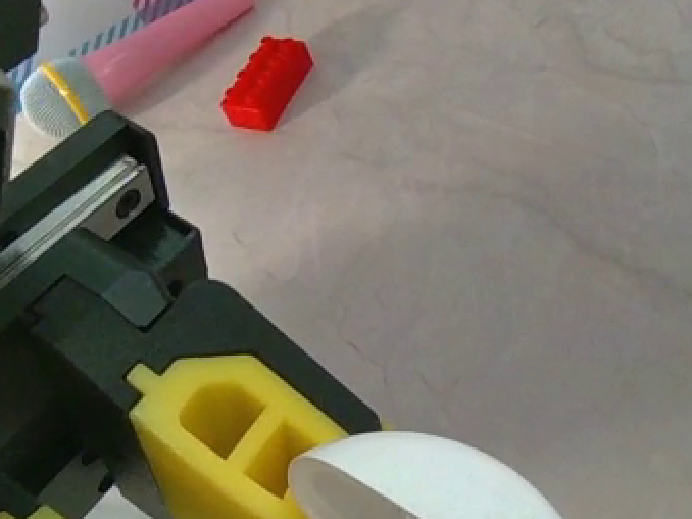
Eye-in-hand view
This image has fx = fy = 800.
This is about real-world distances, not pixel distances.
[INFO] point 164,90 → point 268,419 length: 492 millimeters
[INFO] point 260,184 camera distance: 493 millimeters
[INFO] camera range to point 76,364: 117 millimeters
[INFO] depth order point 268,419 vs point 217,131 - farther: point 217,131
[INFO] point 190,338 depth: 122 millimeters
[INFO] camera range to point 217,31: 595 millimeters
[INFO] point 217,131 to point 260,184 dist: 64 millimeters
